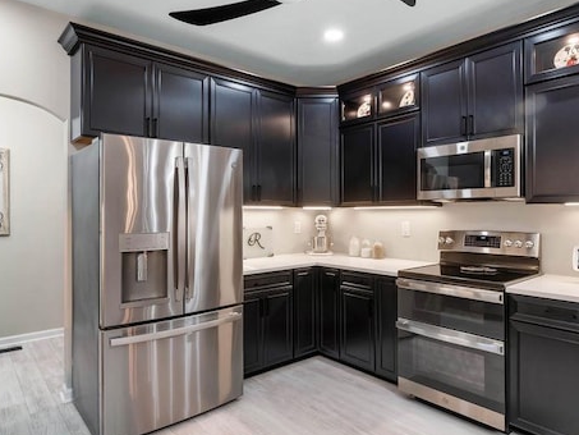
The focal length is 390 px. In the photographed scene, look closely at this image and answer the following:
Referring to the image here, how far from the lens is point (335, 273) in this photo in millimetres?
3514

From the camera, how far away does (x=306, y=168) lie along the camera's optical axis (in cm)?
393

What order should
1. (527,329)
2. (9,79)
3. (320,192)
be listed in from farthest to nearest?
(320,192), (9,79), (527,329)

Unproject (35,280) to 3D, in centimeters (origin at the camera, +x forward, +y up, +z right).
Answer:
(468, -72, -289)

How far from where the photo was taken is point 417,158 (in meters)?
3.17

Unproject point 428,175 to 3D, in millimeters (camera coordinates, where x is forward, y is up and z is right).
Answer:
(3057, 333, 1120)

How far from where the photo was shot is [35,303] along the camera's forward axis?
466 cm

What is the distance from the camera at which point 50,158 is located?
4807 mm

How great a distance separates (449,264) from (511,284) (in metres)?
0.87

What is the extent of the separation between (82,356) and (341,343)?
202 cm

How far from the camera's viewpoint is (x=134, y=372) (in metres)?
2.50

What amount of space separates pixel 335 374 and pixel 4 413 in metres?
2.44

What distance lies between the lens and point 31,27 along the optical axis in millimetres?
2912

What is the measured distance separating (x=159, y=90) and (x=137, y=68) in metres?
0.21

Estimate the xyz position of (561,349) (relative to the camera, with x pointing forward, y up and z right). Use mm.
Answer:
(2133, -751, 1549)

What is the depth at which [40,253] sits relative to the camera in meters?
4.72

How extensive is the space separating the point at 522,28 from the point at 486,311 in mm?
1888

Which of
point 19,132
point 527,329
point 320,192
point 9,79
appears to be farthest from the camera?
point 19,132

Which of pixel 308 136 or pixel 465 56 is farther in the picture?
pixel 308 136

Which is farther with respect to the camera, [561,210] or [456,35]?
[456,35]

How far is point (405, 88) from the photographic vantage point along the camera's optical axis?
330 centimetres

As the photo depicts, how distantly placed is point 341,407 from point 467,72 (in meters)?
2.63
